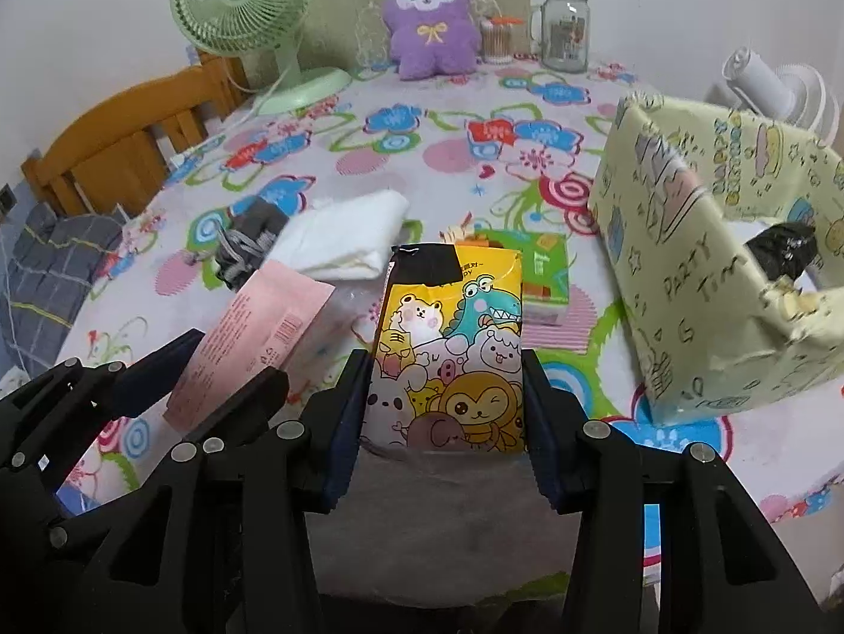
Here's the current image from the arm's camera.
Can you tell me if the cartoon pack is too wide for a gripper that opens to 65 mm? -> no
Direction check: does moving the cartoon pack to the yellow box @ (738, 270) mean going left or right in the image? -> right
